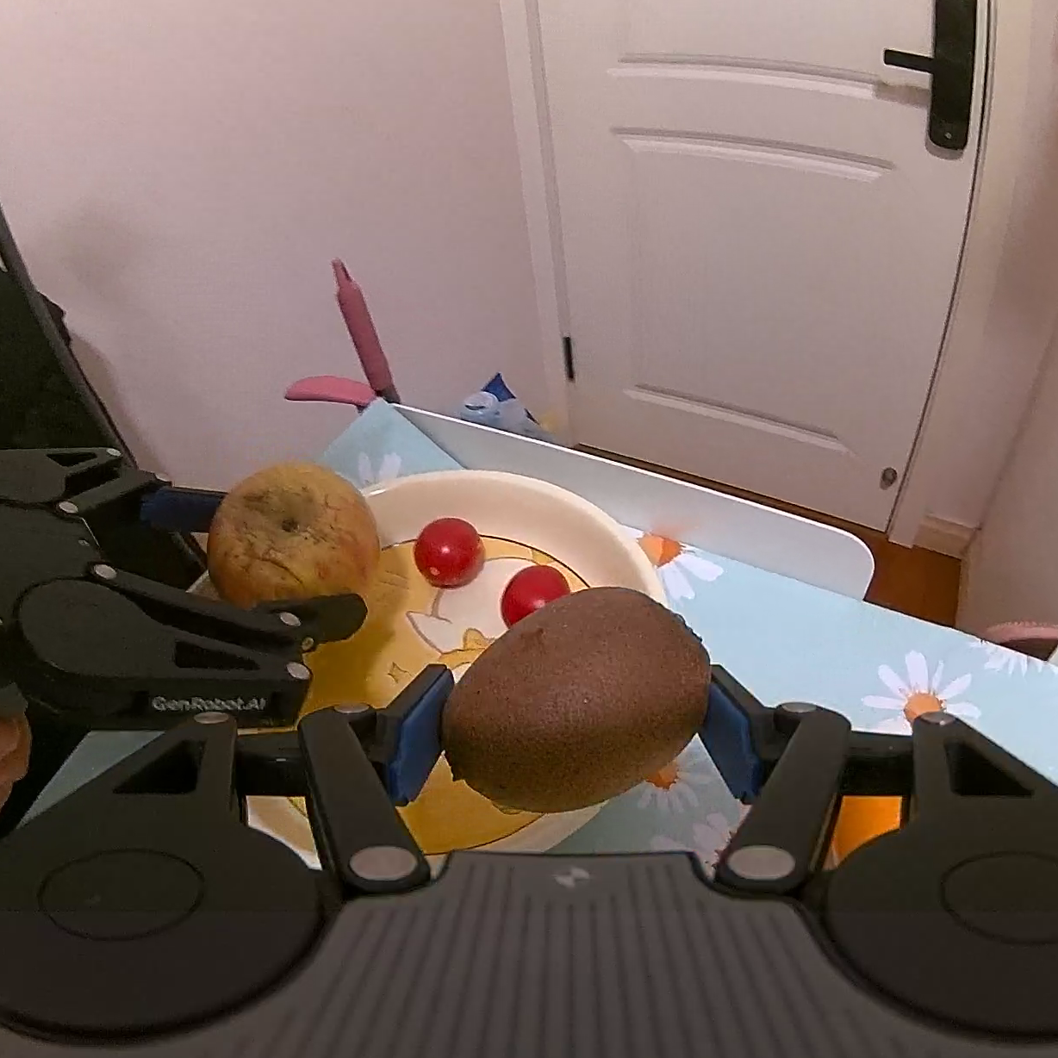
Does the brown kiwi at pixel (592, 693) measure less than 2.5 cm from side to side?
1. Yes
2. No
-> 2.
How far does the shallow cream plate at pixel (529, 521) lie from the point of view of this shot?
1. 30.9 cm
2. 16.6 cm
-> 1.
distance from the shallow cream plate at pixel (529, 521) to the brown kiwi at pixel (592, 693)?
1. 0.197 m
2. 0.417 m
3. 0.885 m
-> 1.
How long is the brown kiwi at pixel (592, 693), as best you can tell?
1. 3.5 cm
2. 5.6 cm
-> 2.
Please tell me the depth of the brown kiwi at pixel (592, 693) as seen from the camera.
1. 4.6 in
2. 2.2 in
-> 1.
